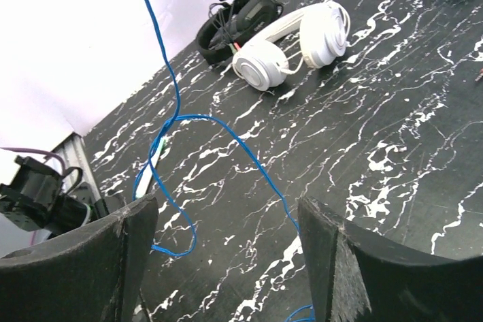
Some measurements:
Input: To move the white headset toward the frame edge it is already nearest, should the wrist yaw left or right?
Output: Left
Input: Of right or left, which half of the picture contains the white headset?
Output: Right
